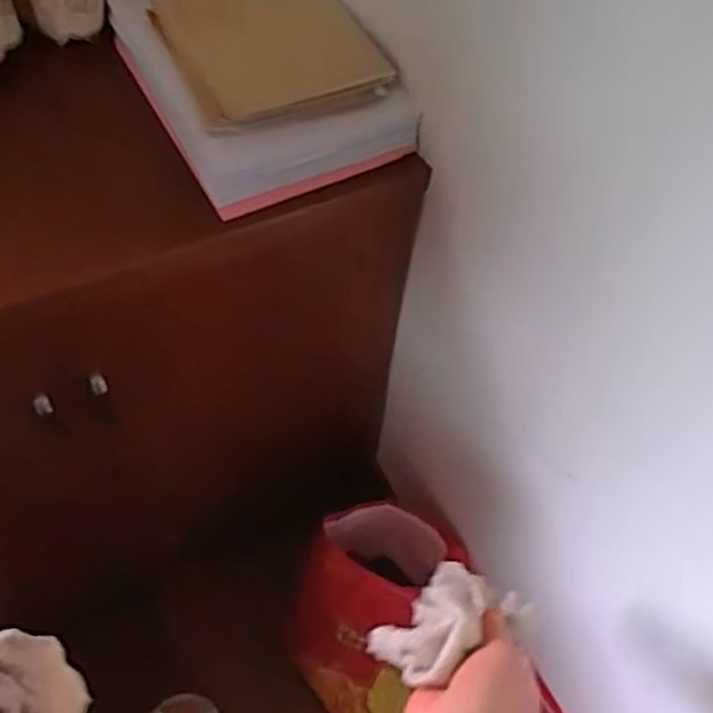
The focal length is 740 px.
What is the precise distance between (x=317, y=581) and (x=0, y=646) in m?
0.635

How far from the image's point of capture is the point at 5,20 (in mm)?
703

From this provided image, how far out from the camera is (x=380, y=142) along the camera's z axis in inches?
28.22

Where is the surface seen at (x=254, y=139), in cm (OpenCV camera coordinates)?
(-9.3, -20.0, 67.1)

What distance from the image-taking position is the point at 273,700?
1.172 meters

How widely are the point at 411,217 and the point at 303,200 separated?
0.451ft

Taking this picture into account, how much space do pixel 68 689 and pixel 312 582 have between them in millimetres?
578

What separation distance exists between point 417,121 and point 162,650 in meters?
0.922

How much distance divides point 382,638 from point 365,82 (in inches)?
19.44

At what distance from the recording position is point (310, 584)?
104.4 centimetres

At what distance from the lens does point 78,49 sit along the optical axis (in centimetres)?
77.0

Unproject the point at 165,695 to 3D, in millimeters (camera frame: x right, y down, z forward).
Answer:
(-290, 516, 1158)

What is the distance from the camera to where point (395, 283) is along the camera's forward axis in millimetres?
865

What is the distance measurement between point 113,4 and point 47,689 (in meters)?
0.634

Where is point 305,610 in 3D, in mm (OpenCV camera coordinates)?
(-71, 360, 1069)

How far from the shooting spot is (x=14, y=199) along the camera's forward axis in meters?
0.859

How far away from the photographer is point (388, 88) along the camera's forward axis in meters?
0.691

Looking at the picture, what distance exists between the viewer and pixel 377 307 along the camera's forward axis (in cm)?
89.4
